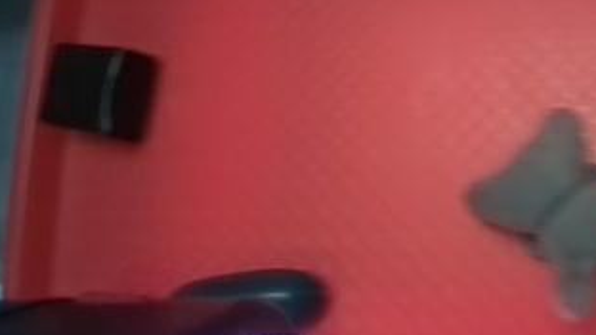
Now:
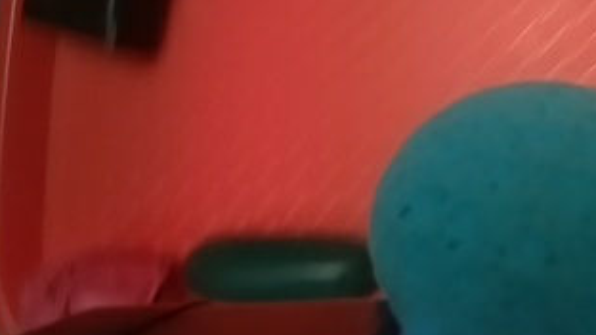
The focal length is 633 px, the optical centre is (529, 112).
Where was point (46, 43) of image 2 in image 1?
[56, 140]
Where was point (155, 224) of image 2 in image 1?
[140, 275]
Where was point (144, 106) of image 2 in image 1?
[132, 181]
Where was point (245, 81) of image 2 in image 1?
[210, 154]
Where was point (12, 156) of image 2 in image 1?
[28, 228]
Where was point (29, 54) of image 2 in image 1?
[43, 148]
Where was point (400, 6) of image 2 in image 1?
[325, 87]
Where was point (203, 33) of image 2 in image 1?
[178, 121]
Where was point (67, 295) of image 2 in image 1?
hidden
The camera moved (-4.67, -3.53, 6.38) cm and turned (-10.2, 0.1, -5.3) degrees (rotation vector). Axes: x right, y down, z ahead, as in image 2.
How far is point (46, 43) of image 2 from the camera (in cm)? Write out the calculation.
In image 1: (56, 140)
Lens distortion: too large to triangulate
Depth by eye ≈ 23.7 cm
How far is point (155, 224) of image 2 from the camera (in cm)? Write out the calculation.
In image 1: (140, 275)
Lens distortion: too large to triangulate
Depth by eye ≈ 23.3 cm
